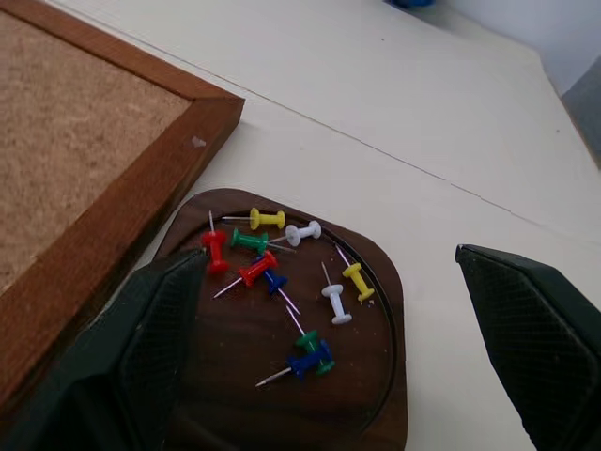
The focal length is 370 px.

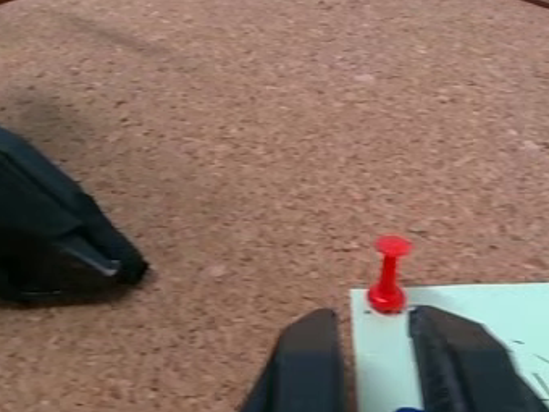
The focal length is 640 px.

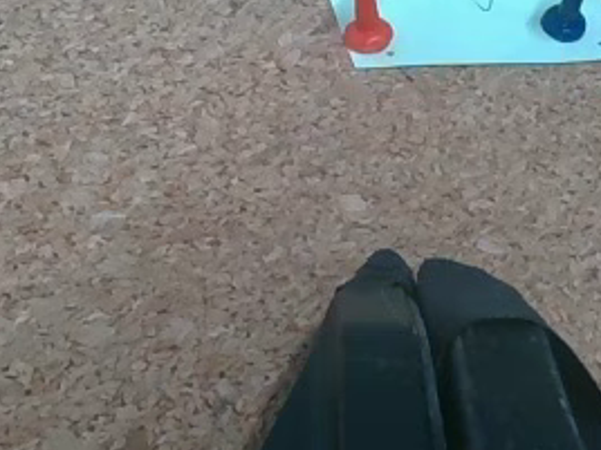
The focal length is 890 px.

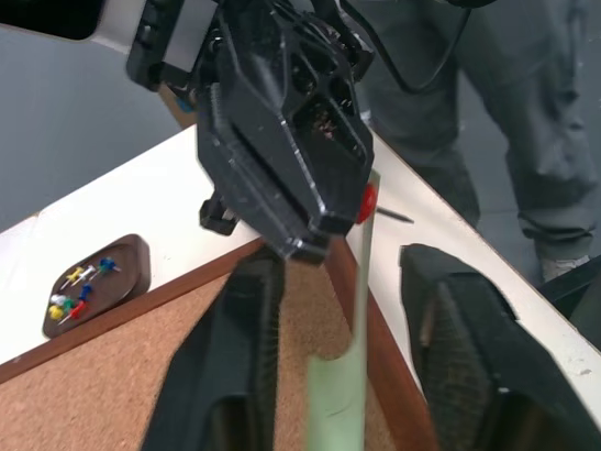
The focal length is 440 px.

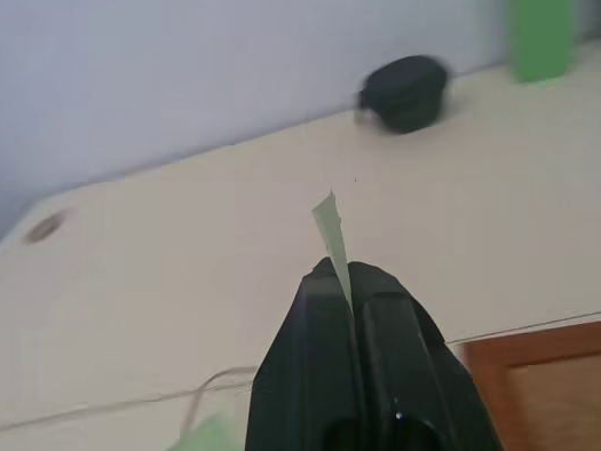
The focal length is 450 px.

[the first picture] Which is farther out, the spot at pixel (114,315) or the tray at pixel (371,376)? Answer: the tray at pixel (371,376)
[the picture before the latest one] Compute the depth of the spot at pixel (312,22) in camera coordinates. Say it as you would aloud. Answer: five inches
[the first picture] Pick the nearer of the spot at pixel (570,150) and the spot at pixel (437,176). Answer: the spot at pixel (437,176)
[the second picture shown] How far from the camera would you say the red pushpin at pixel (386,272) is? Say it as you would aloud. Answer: five inches
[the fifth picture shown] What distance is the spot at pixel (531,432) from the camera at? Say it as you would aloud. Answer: seven inches
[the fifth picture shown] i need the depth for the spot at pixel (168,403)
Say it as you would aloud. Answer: eleven inches
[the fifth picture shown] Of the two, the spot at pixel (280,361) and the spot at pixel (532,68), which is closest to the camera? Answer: the spot at pixel (280,361)
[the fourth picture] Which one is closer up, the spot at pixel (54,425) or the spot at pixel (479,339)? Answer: the spot at pixel (479,339)
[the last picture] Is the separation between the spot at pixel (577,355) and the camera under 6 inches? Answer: no
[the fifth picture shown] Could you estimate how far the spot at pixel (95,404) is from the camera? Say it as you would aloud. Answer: twelve inches
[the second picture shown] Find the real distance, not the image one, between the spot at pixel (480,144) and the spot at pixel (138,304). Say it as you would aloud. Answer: four inches
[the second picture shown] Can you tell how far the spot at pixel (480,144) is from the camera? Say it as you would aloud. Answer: six inches
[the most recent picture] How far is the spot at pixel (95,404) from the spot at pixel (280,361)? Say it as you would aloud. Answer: eleven inches
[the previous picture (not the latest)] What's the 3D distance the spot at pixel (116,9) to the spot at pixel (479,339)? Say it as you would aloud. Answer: five inches
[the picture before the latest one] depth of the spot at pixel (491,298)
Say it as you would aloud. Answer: three inches
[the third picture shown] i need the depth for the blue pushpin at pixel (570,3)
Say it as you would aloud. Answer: six inches
